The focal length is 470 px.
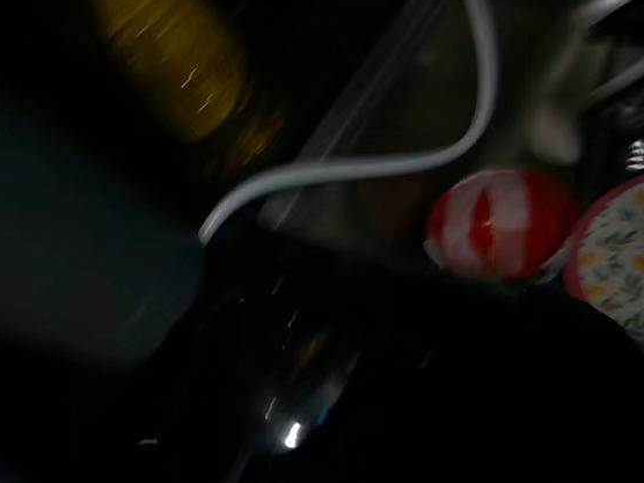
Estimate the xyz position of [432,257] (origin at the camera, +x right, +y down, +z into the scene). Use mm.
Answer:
(97, 14, 412)

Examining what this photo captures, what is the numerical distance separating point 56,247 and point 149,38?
152 millimetres

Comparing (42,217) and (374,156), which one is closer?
(42,217)

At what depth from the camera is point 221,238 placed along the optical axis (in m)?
0.29

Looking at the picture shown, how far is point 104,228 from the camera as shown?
23.6 centimetres

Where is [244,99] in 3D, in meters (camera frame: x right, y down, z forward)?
(-0.056, -0.104, 0.343)

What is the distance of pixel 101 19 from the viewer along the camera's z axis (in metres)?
0.28

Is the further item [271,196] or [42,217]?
[271,196]

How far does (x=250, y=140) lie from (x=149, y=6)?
105mm

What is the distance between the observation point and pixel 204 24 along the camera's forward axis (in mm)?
314

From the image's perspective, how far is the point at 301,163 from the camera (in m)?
0.33

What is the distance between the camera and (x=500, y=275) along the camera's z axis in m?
0.38

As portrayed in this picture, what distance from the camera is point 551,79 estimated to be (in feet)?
1.58

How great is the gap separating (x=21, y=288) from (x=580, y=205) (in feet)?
1.35

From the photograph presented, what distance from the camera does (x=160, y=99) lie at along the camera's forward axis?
31.4 centimetres

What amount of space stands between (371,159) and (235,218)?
0.12 metres

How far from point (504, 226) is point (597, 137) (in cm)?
15.0

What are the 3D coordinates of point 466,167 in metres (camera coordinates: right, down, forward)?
(0.135, -0.069, 0.435)

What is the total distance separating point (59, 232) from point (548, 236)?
33.1 cm

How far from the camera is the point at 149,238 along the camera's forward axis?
25.6 centimetres

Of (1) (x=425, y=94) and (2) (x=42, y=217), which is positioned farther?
(1) (x=425, y=94)
